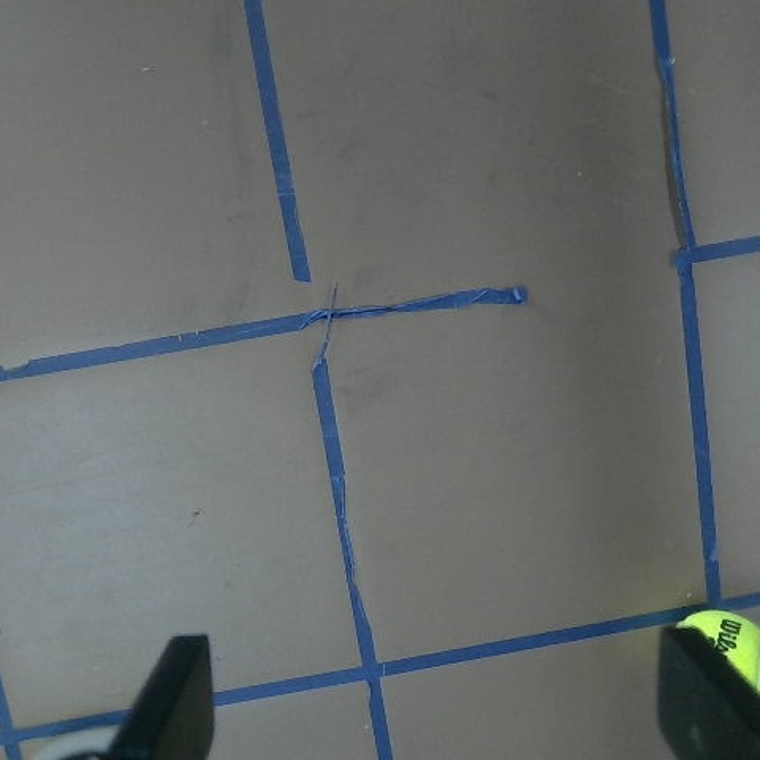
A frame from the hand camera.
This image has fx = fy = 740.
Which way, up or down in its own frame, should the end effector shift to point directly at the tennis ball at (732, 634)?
down
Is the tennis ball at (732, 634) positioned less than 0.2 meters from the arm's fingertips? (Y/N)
N
